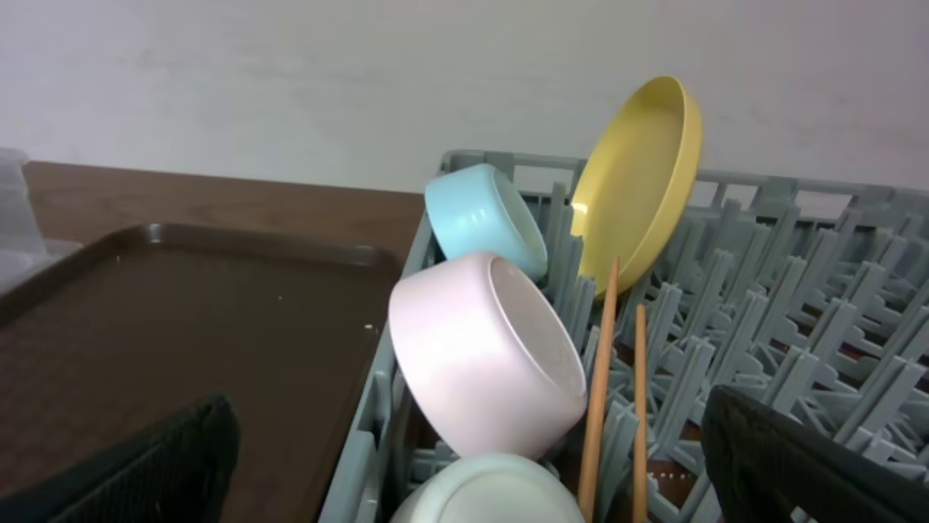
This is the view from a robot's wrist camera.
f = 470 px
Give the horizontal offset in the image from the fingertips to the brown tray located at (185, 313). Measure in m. left by 0.224 m
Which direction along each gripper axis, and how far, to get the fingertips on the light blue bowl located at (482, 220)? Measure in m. right by 0.014 m / down by 0.037 m / forward by 0.230 m
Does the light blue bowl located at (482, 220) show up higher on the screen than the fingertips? yes
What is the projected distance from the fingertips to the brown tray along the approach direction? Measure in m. 0.252 m
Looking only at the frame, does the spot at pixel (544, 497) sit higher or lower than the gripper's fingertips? lower
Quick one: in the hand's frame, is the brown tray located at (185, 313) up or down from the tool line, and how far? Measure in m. down by 0.125 m
